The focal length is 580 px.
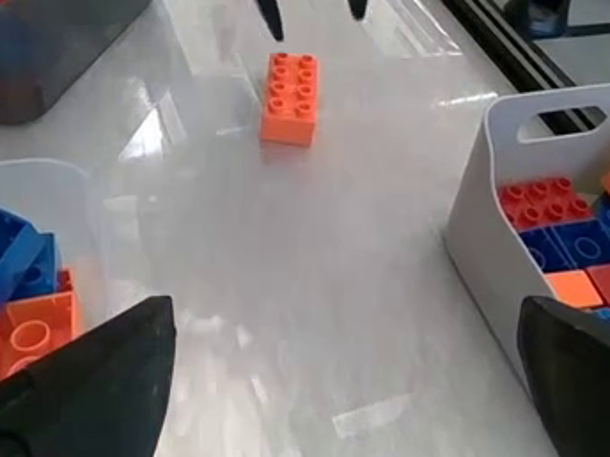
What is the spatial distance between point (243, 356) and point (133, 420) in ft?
0.593

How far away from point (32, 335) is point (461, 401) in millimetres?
185

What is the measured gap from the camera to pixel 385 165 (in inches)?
14.12

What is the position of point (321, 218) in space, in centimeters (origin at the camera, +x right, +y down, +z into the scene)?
(0.9, -0.5, 32.4)

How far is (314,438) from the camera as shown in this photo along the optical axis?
9.62 inches

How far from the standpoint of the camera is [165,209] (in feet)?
1.023

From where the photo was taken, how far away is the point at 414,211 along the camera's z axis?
13.25 inches

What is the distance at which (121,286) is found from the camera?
0.912ft

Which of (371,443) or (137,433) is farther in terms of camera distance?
(371,443)

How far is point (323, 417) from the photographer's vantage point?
25.1 cm

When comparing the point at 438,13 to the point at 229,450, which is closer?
the point at 229,450

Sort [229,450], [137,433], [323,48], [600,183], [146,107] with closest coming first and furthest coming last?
[137,433] → [229,450] → [600,183] → [146,107] → [323,48]

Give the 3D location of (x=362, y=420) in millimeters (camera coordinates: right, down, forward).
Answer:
(25, 84, 252)

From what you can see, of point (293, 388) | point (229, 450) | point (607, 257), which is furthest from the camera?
point (607, 257)

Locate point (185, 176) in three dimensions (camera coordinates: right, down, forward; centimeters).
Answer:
(-6.9, -3.0, 33.0)

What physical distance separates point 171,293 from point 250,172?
0.094 metres

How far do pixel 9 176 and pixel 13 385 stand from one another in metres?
0.273

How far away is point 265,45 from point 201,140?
0.115 meters

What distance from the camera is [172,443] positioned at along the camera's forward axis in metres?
0.234

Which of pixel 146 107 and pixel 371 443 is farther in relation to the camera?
pixel 146 107

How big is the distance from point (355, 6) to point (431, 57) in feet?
0.435

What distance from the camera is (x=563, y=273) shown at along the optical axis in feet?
0.904

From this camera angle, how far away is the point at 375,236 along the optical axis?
0.320 m
